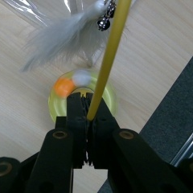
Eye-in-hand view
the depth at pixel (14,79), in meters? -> Looks like 0.243 m.
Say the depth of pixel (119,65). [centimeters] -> 27.9 cm from the camera.
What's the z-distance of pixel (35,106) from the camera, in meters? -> It's about 0.252 m away.
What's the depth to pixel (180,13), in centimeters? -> I'd estimate 29.8 cm.
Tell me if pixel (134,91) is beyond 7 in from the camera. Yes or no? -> Yes.
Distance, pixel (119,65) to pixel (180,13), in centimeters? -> Looks like 12.9 cm.
